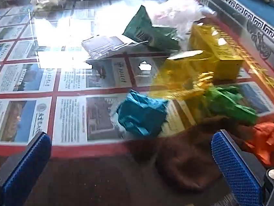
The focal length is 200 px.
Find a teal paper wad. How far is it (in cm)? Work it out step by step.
Location: (142, 115)
Edges: (116, 108), (165, 122)
Apparent span = √((165 - 116)² + (122 - 108)²) = 51 px
Actual span ≈ 5.0 cm
Distance = focal length · actual span / apparent span = 200 · 5.0 / 51 = 19.6 cm
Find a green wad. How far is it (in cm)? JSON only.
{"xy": [228, 102], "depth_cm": 19.2}
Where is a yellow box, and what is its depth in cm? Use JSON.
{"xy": [216, 51], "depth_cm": 27.9}
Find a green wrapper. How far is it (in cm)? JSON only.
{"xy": [150, 29], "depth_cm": 33.5}
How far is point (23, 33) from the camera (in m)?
0.37
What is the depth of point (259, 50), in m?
0.40
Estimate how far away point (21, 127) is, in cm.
19.3
